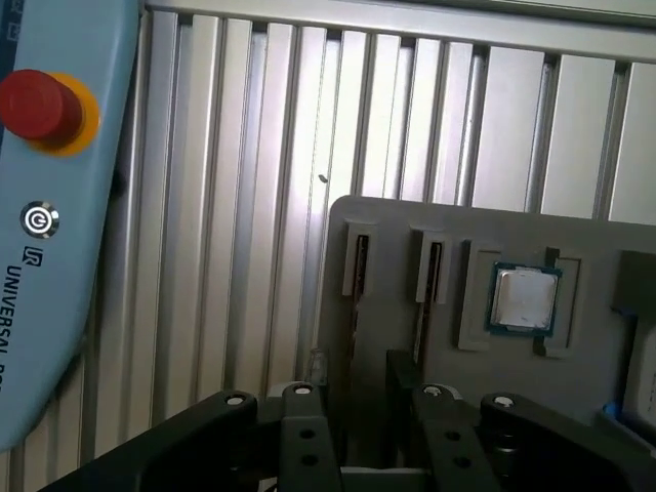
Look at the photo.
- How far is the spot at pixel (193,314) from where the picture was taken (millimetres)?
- That's 227 mm.
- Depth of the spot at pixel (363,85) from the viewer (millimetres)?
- 217 mm from the camera.
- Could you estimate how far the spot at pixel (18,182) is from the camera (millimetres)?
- 187 mm or so.
